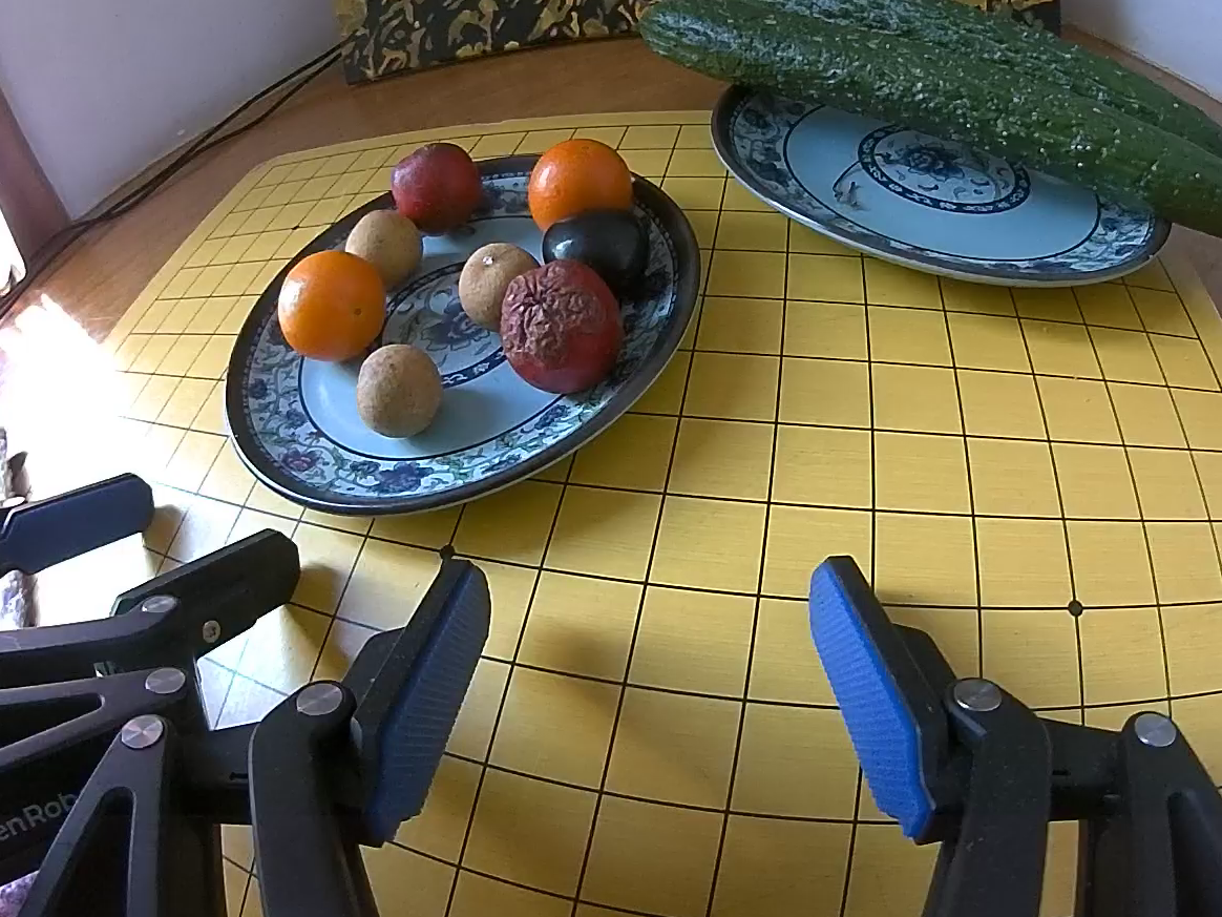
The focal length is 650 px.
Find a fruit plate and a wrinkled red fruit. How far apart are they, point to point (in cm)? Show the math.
Fruit plate: at (292, 415), depth ≈ 16.7 cm
Wrinkled red fruit: at (560, 320), depth ≈ 14.3 cm
Gap across the image ≈ 8.7 cm
Depth gap = 16.7 − 14.3 = 2.4 cm
Straight-line distance = √(gap across the image² + depth gap²) = √(8.7² + 2.4²) = 9.0 cm
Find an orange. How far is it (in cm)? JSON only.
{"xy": [333, 292], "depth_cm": 16.3}
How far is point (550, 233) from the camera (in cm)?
17.0
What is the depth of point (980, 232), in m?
0.186
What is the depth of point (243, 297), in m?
0.224
